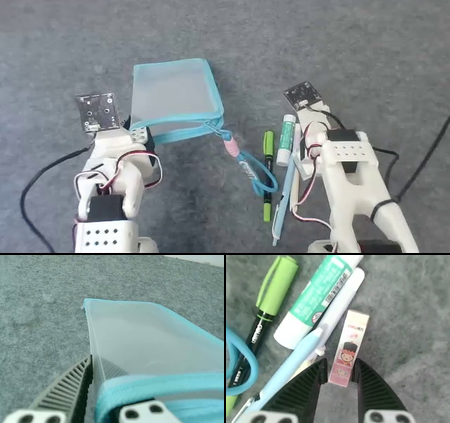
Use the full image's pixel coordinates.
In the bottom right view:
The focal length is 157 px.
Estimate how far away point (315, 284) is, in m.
0.107
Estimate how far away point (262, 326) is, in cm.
11.7
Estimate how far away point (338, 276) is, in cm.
10.7
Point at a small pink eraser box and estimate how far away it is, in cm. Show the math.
Position in the image: (351, 339)
Edge pixels: (336, 384), (359, 312)
Apparent size = √((359 - 336)² + (384 - 312)²) = 76 px
Actual size ≈ 6.3 cm
Depth = focal length × actual size / apparent size = 157 × 6.3 / 76 = 13.0 cm
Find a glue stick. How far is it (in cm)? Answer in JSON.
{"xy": [321, 300], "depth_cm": 10.9}
